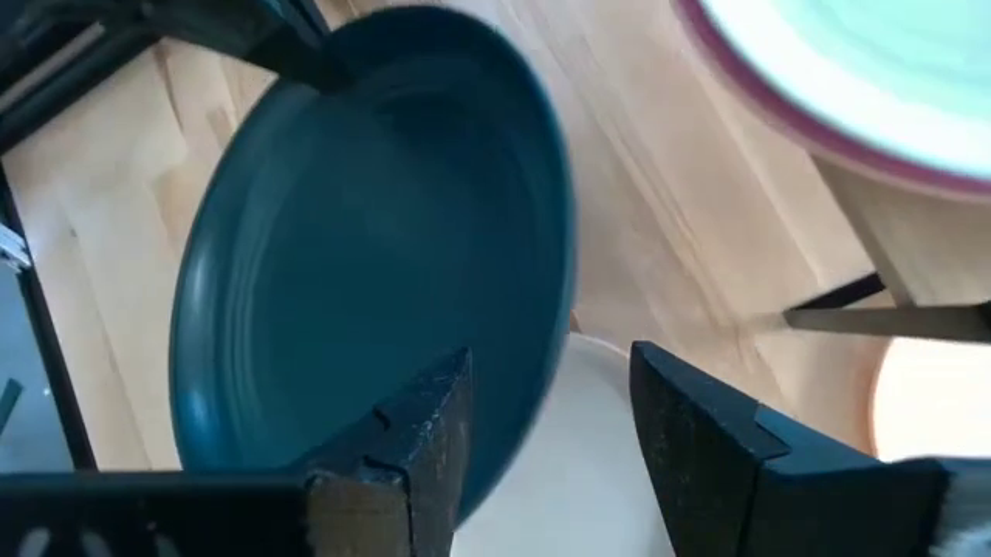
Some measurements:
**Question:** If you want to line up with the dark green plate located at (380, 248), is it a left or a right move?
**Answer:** Left

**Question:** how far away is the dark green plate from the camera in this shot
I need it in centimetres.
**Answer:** 19.7 cm

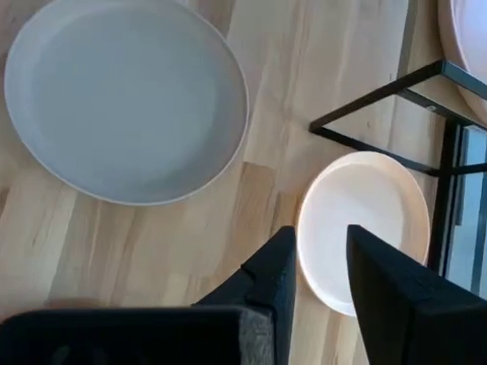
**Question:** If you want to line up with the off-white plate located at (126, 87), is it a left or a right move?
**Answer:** Left

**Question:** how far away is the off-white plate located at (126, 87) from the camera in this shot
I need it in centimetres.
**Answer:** 29.0 cm

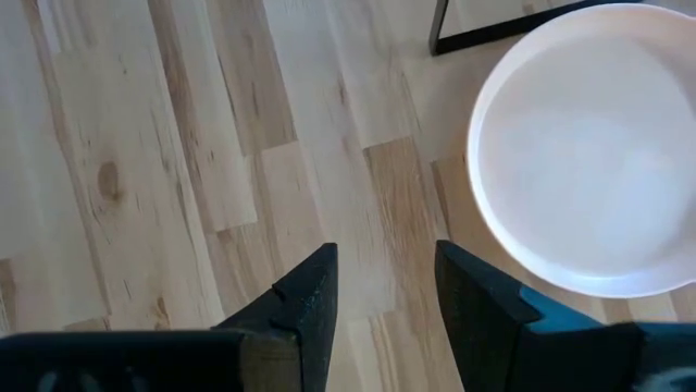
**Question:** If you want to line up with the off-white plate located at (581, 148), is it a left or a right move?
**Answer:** Right

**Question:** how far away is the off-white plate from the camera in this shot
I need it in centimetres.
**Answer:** 24.4 cm

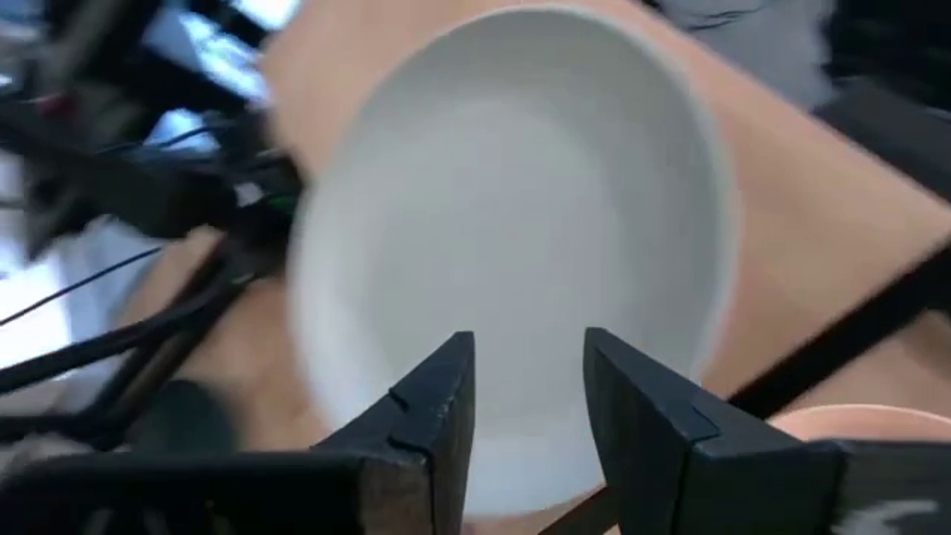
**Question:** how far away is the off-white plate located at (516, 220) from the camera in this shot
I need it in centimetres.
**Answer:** 21.9 cm

